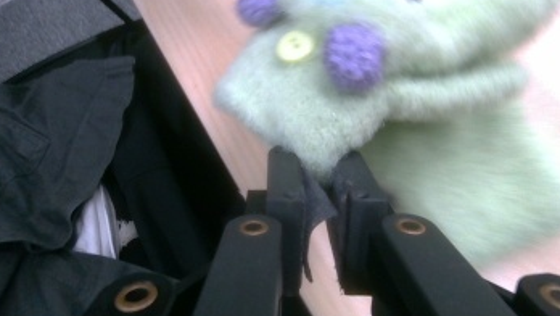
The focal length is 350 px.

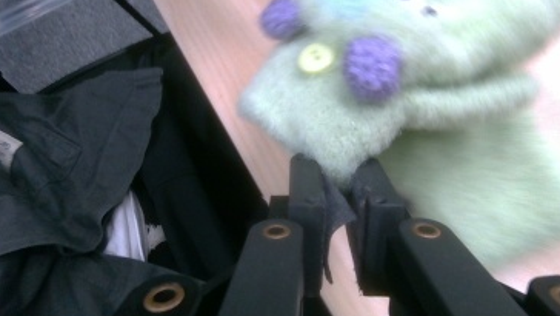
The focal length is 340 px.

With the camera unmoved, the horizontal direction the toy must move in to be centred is left.
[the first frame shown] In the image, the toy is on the right.
